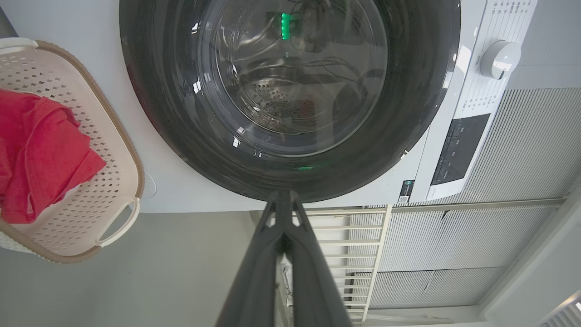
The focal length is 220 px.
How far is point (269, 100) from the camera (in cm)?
39.7
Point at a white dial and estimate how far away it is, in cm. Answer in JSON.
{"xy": [501, 57], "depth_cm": 32.0}
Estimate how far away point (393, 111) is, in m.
0.354
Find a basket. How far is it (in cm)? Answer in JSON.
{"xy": [83, 224], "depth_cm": 35.9}
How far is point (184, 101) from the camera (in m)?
0.355
